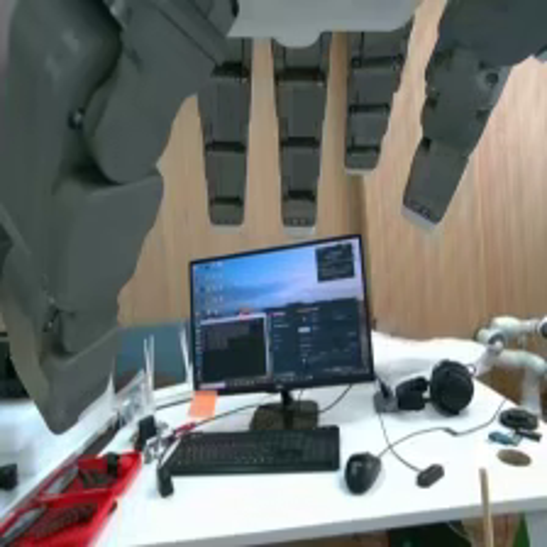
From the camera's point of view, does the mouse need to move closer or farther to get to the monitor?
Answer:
farther
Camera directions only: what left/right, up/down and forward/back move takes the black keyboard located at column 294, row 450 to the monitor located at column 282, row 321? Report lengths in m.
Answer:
left by 0.027 meters, then up by 0.219 meters, then forward by 0.183 meters
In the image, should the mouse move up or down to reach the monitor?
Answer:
up
